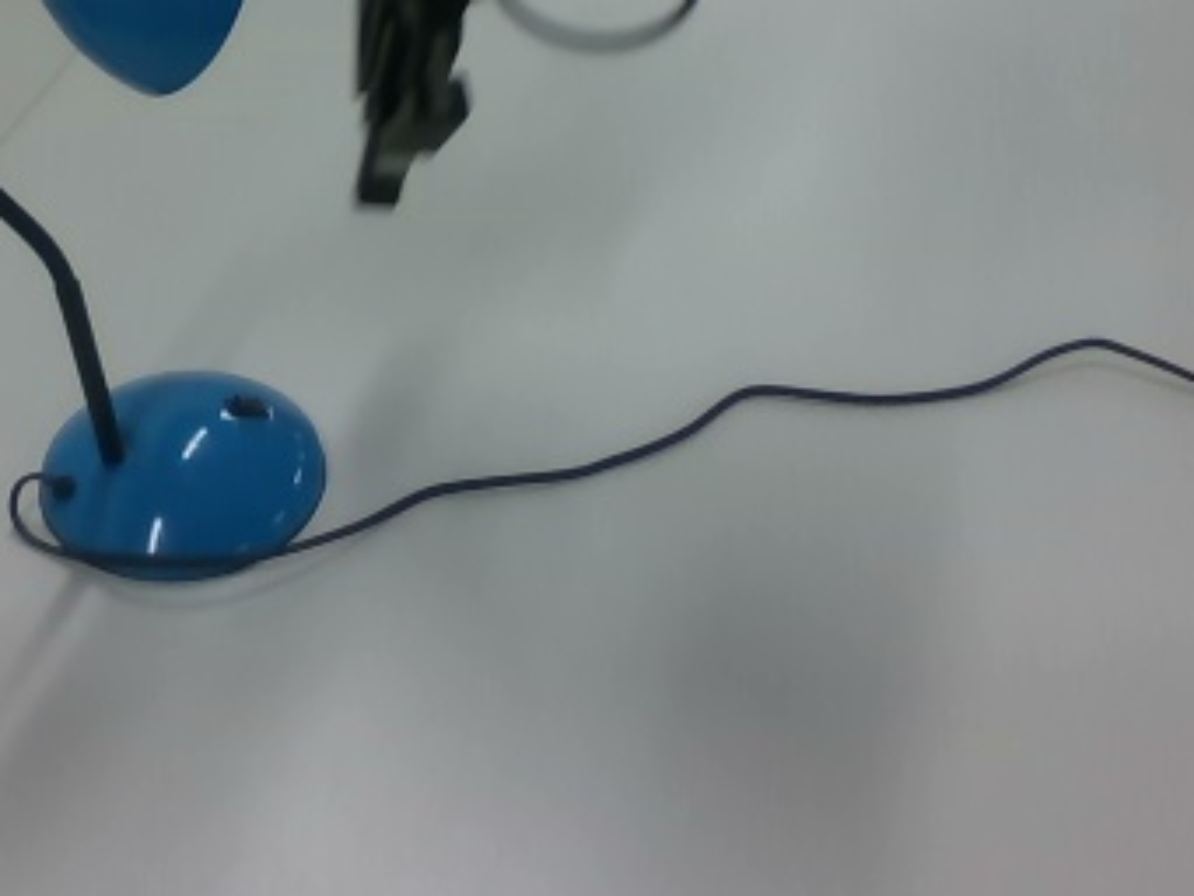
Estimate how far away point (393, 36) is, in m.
0.976
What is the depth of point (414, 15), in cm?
96.1
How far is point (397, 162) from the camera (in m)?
1.022
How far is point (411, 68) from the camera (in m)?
0.972
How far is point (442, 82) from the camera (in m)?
0.954
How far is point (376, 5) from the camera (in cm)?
99.6
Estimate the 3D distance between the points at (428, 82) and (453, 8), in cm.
3.5
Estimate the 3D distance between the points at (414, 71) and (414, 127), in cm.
2.6
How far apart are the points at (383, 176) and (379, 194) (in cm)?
1.0
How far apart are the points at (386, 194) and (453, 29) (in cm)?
10.6
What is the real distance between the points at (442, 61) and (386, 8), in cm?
5.4
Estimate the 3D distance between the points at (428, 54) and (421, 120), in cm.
3.0
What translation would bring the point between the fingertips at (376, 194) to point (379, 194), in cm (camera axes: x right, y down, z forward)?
0.1, 0.0, -1.7
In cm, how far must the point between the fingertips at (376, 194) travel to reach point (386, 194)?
1.7
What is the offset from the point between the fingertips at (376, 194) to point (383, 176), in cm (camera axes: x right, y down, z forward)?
0.3, -0.8, -2.2
